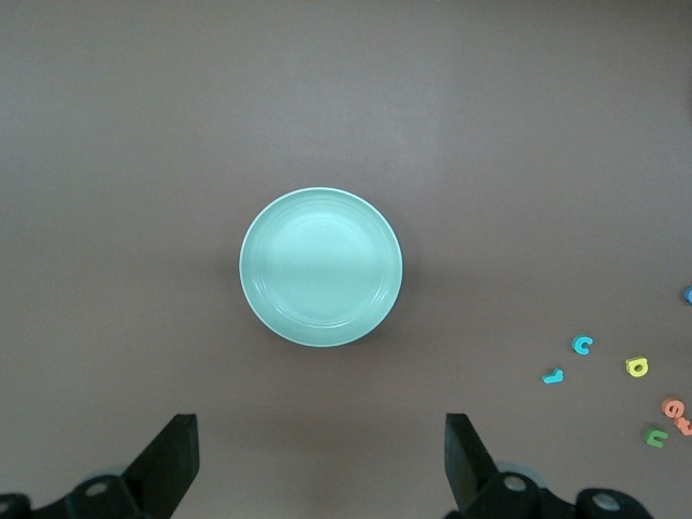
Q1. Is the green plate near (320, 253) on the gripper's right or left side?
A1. left

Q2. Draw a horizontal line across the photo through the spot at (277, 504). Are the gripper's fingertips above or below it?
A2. above

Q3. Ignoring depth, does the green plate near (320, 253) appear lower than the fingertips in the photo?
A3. no

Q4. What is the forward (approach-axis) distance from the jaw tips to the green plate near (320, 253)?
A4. 36.9 centimeters

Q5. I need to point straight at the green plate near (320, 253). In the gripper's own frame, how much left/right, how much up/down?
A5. 2.6 centimeters to the left; 4.3 centimeters up

